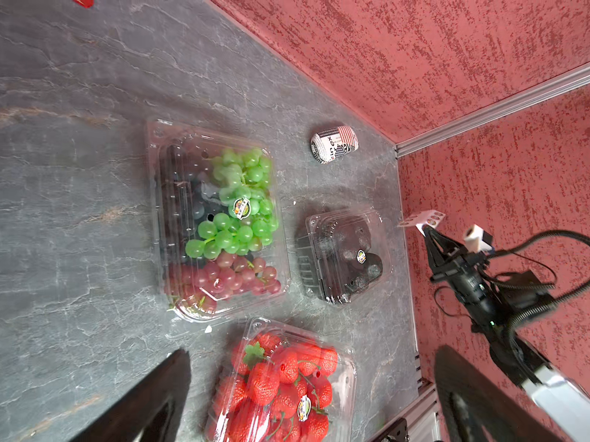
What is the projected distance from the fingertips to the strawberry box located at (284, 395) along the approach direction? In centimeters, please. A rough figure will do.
12 cm.
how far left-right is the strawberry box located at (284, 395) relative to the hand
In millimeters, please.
Left by 35 mm.
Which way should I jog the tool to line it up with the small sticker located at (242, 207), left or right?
Left.
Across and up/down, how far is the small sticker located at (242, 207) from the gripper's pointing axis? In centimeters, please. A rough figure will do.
Left by 8 cm, down by 3 cm.
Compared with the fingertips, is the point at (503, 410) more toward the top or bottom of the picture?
Bottom.
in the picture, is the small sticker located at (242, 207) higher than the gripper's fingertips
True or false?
True.
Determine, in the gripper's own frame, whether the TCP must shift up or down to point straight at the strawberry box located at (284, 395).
Down.
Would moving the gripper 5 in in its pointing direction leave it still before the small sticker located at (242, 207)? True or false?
True.
